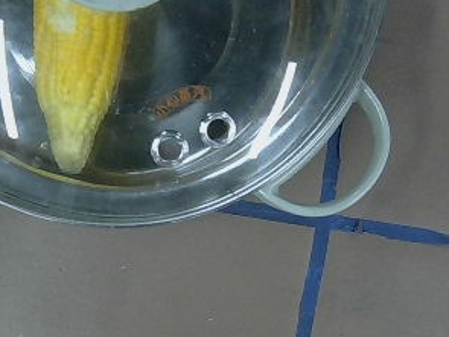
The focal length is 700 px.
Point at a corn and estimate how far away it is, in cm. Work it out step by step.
Position in the image: (79, 41)
Edges: (37, 73), (119, 73)
Size in pixels = 119 - 37 = 82 px
True size ~ 4.1 cm
Distance = focal length * true size / size in pixels = 700 * 4.1 / 82 = 35.0 cm
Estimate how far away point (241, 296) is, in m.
0.452
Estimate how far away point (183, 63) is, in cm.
40.3
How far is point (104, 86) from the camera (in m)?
0.356
